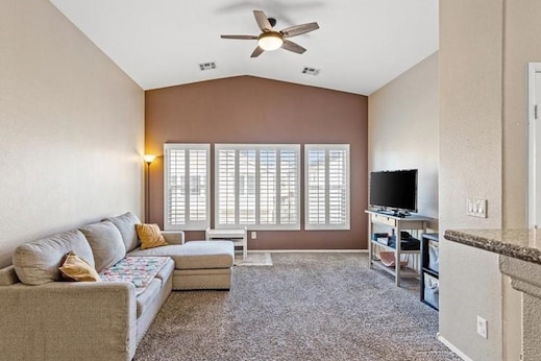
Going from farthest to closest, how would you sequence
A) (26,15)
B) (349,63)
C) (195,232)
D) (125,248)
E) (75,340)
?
(195,232) > (349,63) > (125,248) > (26,15) > (75,340)

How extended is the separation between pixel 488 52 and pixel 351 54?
2.67 meters

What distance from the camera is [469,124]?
2.70 metres

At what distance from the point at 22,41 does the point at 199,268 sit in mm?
2933

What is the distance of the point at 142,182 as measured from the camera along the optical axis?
622cm

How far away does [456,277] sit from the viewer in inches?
112

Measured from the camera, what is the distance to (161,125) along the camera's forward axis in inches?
250

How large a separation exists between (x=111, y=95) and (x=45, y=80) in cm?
163

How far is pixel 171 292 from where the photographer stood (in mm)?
4085

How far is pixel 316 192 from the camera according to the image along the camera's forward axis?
663 centimetres

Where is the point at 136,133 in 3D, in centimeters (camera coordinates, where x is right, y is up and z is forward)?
(-237, 83, 586)

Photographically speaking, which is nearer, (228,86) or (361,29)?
(361,29)

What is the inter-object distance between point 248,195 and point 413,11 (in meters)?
3.96

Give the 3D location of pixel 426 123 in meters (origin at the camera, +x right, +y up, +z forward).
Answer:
(2.12, 0.77, 4.79)

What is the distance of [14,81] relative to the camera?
8.79 feet

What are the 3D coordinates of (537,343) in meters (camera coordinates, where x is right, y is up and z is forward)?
(0.59, -0.36, 0.79)

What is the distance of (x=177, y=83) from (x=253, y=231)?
3.13 meters

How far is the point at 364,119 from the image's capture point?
6.78 meters

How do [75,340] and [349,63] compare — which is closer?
[75,340]

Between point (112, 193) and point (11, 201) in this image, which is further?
point (112, 193)

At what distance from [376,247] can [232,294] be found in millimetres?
3205

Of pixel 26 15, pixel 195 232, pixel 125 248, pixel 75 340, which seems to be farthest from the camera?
pixel 195 232

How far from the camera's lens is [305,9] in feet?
12.7
